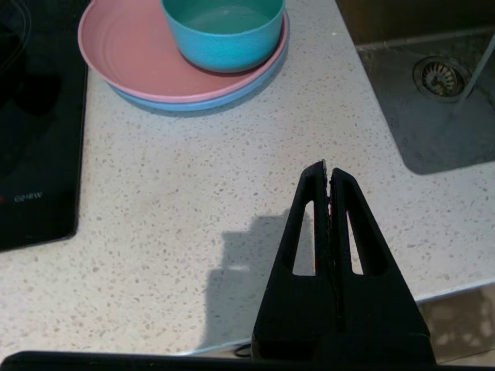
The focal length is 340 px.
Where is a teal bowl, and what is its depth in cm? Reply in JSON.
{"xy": [216, 22], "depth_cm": 36.4}
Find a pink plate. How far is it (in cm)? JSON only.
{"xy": [129, 50], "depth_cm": 34.3}
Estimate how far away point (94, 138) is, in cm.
31.8
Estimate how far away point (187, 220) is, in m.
0.286
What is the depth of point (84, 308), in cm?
25.3
